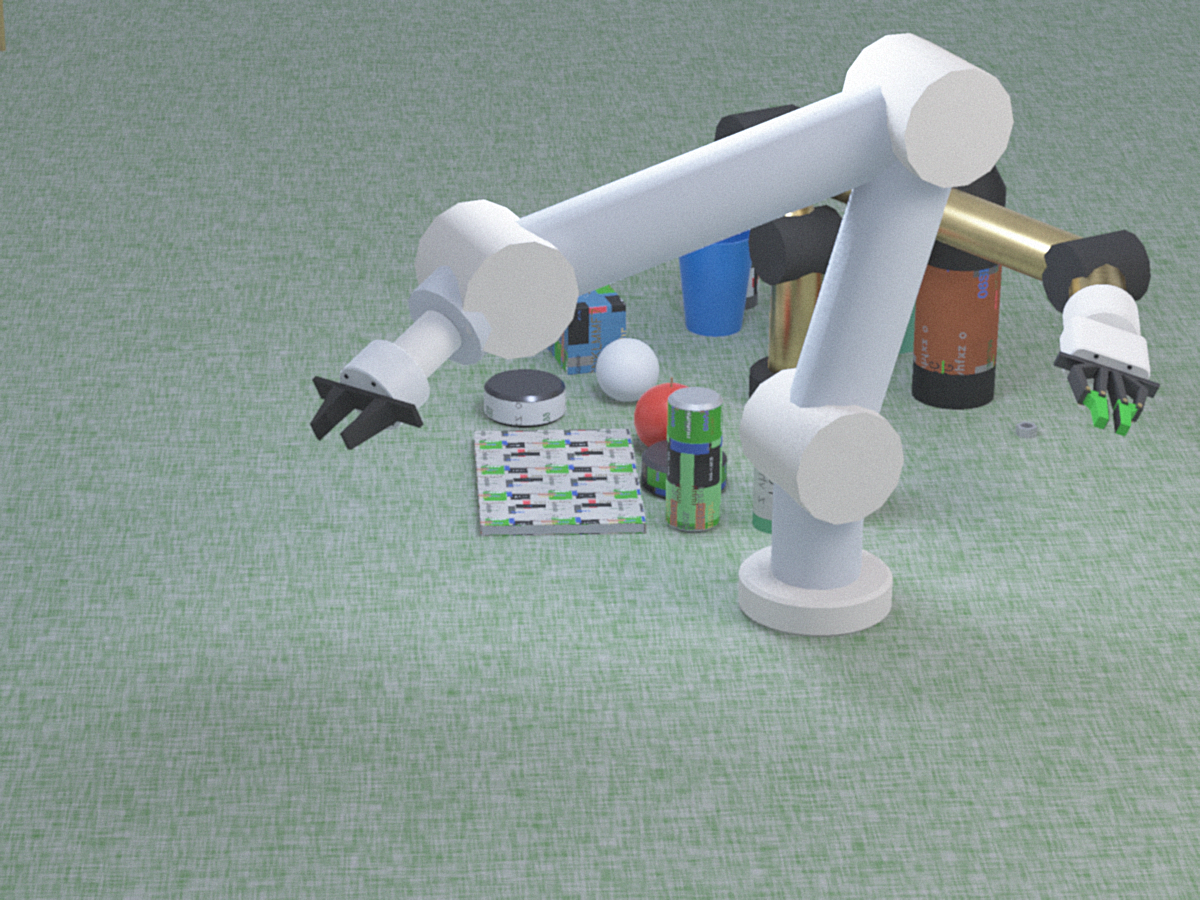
| distance camera to the ball at (627, 369) | 3.52m |
| camera distance difference the spot at pixel (536, 45) vs the can at (694, 459) | 1.56m |
| depth to the spot at pixel (1077, 658) | 3.02m |
| sensor-to-book at (558, 483) distance | 3.33m |
| the ball at (627, 369) / the can at (694, 459) distance | 0.32m |
